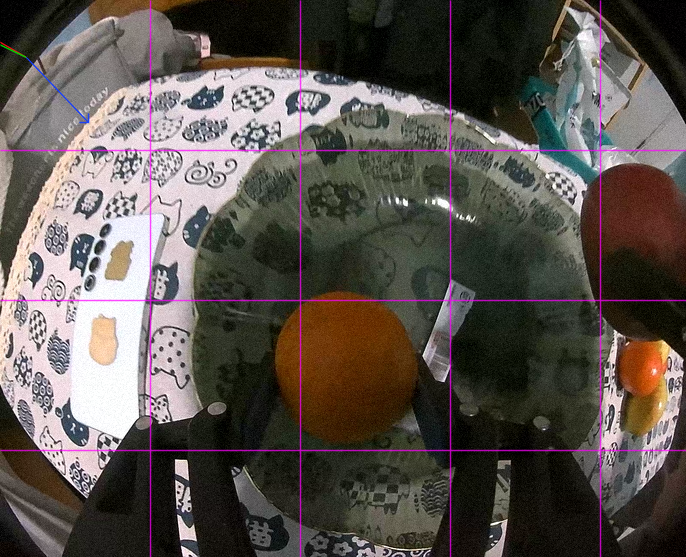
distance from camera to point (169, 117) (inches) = 6.7
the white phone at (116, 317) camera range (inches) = 5.0
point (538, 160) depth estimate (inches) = 7.3
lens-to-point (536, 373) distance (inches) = 5.6
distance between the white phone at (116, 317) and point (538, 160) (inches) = 15.1
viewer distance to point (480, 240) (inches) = 6.8
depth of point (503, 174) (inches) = 6.7
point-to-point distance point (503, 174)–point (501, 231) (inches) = 2.0
